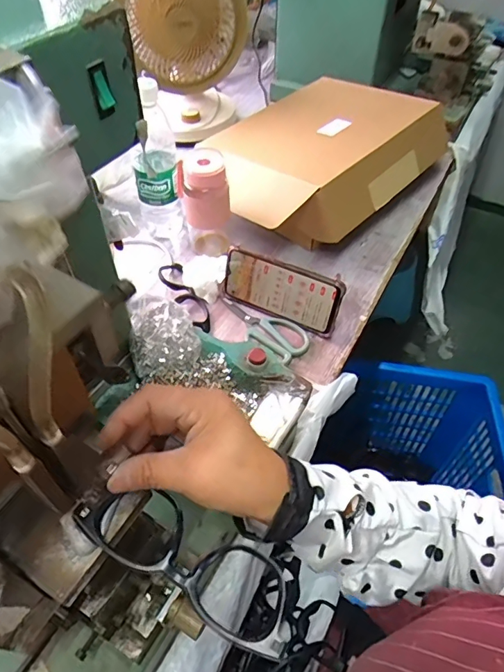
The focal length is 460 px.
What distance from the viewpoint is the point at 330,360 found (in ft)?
1.976

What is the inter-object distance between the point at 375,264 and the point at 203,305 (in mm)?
282

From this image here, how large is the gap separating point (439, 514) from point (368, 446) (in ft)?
3.284

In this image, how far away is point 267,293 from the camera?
638 millimetres

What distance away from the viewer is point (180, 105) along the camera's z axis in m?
0.915

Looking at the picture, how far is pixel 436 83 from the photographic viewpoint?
3.270ft

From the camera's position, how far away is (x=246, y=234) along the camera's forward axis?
0.739 m

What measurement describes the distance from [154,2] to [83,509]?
2.726 feet

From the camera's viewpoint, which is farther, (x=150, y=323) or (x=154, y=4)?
(x=154, y=4)

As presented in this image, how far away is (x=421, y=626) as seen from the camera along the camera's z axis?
0.912ft

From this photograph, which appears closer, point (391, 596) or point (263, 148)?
point (391, 596)

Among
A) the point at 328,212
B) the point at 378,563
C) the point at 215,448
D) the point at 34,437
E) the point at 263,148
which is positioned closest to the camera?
the point at 34,437

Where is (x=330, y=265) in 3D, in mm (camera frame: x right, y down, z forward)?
(122, -109, 721)

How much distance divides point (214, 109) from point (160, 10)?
8.61 inches

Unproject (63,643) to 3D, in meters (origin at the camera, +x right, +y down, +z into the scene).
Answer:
(-0.148, 0.241, 0.364)

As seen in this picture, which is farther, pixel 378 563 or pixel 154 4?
pixel 154 4

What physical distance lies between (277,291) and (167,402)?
1.256ft

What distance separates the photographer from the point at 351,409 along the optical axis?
1185 mm

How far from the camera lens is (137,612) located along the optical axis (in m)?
0.354

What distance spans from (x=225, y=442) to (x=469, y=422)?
3.236 feet

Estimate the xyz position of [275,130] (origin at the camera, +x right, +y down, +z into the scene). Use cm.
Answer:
(5.4, -47.6, 107.5)

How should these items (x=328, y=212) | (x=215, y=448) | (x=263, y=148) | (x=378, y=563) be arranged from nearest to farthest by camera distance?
(x=215, y=448) → (x=378, y=563) → (x=328, y=212) → (x=263, y=148)

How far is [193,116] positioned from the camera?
935 millimetres
